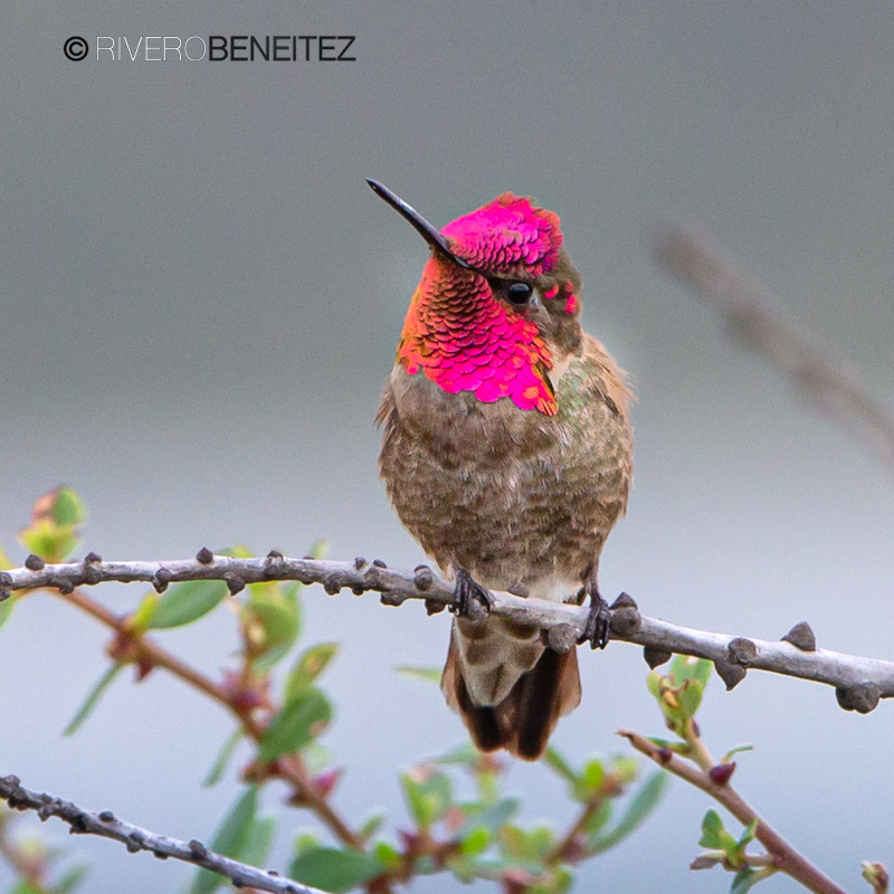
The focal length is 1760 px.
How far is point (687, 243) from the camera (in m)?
0.183
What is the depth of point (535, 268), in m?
0.260
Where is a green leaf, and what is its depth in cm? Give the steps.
Position in the image: (272, 620)
Endpoints: (270, 666), (272, 581)
Size in the image = √((272 − 270)² + (666 − 581)²) = 85 px
Real size ≈ 1.1 cm
Distance = focal length × real size ÷ size in the image = 1760 × 1.1 ÷ 85 = 22.8 cm
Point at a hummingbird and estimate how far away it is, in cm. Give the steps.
Position in the image: (505, 457)
Endpoints: (492, 202), (523, 757)
Size in the image = √((523 − 492)² + (757 − 202)²) = 556 px
Real size ≈ 8.5 cm
Distance = focal length × real size ÷ size in the image = 1760 × 8.5 ÷ 556 = 26.9 cm
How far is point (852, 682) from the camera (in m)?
0.194
